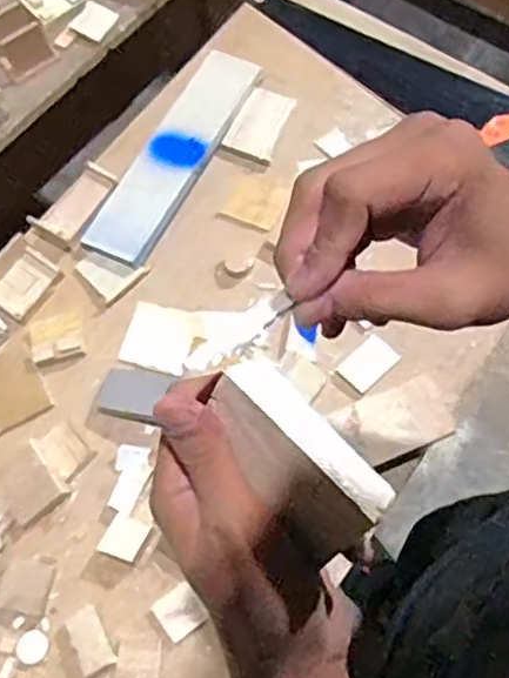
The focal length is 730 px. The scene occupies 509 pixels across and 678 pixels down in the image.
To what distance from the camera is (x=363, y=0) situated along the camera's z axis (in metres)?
2.00

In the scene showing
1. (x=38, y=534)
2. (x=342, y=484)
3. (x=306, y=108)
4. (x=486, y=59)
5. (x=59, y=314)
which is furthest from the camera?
(x=486, y=59)

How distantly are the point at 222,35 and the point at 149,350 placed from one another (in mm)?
424

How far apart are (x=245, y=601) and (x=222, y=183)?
657mm

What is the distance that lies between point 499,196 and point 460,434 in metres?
1.28

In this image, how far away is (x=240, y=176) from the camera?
88.0cm

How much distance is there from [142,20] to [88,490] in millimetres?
616

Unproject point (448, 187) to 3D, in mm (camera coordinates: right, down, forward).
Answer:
(72, -57, 272)

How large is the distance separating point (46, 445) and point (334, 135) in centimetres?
49.8

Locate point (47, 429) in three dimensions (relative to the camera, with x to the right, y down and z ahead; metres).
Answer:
(-0.219, 0.096, 0.780)

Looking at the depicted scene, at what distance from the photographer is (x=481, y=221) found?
281 mm

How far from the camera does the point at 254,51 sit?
36.68 inches

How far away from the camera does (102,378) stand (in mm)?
800

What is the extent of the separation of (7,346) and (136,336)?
5.70 inches

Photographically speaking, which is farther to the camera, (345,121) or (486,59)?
(486,59)

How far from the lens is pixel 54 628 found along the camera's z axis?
71.8 cm

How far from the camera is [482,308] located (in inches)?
11.44

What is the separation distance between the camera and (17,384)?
0.80 m

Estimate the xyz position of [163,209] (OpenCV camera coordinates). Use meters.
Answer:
(-0.107, -0.153, 0.862)

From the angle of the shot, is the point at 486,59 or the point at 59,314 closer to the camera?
the point at 59,314

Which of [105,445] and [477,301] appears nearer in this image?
[477,301]

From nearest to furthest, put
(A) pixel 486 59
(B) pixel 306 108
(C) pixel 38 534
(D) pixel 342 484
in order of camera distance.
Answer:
(D) pixel 342 484 → (C) pixel 38 534 → (B) pixel 306 108 → (A) pixel 486 59

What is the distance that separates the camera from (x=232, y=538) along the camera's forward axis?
0.944ft
